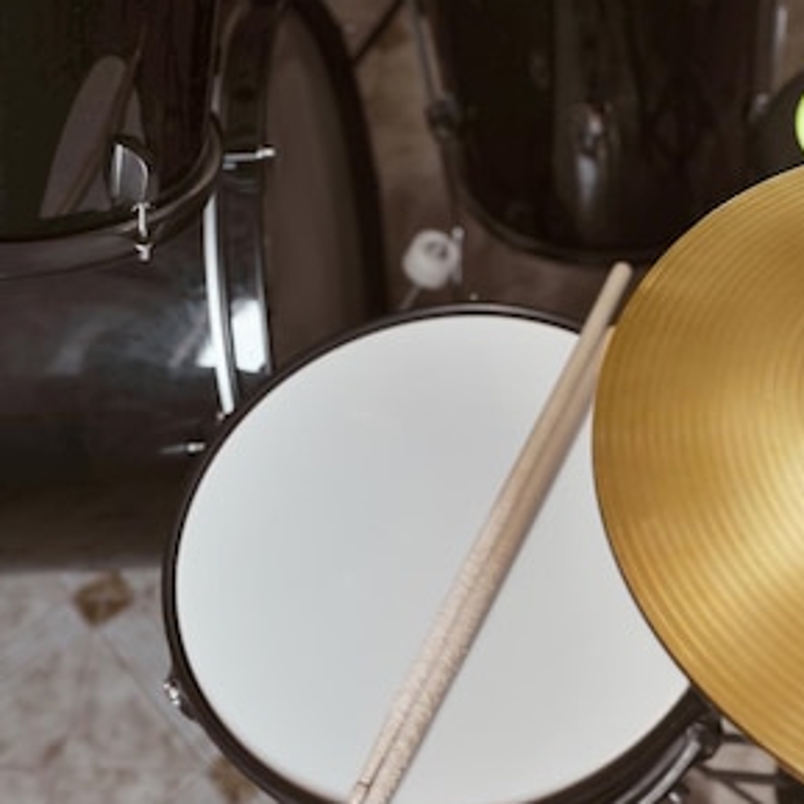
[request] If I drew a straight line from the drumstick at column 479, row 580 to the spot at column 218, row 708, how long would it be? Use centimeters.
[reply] 16.2 centimeters.
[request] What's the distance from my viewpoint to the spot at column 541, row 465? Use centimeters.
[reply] 96.9 centimeters.
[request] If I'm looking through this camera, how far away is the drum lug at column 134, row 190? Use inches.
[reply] 37.8 inches.
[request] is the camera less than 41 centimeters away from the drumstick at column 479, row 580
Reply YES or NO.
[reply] NO.
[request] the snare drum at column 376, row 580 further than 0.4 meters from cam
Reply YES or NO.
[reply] YES.
